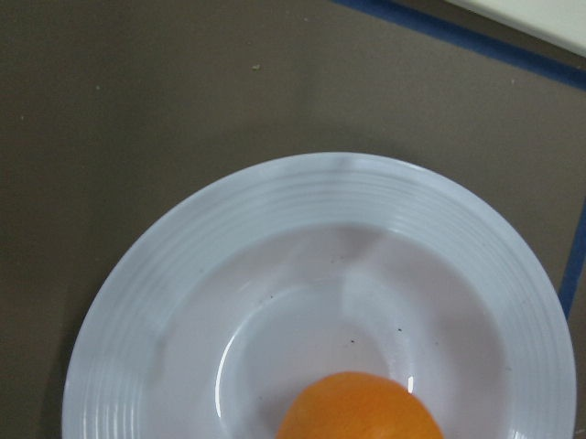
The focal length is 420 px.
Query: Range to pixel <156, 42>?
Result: roughly 20.1 centimeters
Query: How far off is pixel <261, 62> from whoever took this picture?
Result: roughly 20.7 centimeters
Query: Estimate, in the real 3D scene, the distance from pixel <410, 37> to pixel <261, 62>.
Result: roughly 7.7 centimeters
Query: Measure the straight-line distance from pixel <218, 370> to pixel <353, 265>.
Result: roughly 8.1 centimeters
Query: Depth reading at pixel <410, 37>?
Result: roughly 21.4 centimeters
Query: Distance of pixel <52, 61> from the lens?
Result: roughly 19.5 centimeters
